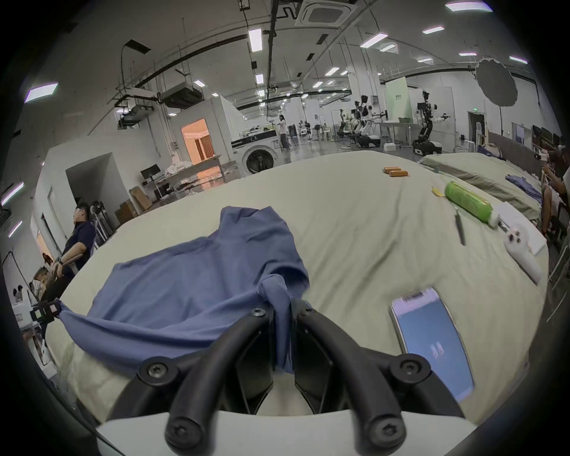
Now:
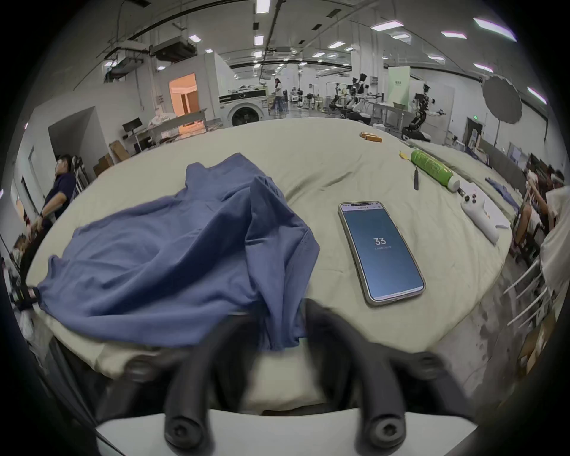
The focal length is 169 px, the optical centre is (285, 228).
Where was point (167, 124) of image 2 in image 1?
[185, 172]
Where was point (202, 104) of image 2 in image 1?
[216, 149]
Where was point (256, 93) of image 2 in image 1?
[267, 133]
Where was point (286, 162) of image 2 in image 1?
[315, 232]
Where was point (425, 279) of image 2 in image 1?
[474, 371]
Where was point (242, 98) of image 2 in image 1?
[254, 141]
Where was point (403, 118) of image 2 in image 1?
[411, 131]
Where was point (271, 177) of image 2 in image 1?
[303, 260]
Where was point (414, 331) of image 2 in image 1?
out of view
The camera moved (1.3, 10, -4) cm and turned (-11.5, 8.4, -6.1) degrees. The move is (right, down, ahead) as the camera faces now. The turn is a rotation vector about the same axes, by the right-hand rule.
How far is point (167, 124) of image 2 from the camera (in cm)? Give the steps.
In image 1: (185, 172)
Lens distortion: too large to triangulate
Depth by eye: about 151.1 cm
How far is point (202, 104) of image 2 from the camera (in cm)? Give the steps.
In image 1: (216, 149)
Lens distortion: too large to triangulate
Depth by eye: about 483.0 cm
